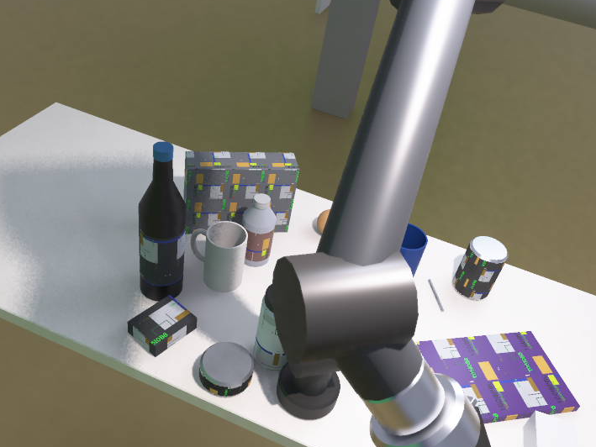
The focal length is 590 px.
Looking at this photo, would you say the point at (1, 109) is nearer to the camera than the box seen at (161, 325)? Return a boolean.
false
Looking at this photo, would you say the point at (197, 193) is nearer to the camera than the point at (279, 386)? Return a boolean.
false
Looking at this photo, would you say the point at (456, 328) is nearer to the camera than the bottle seen at (161, 229)? Return a boolean.
false
Looking at this photo, would you say the point at (461, 207) is nearer to the camera than the book seen at (502, 374)? Return a boolean.
false
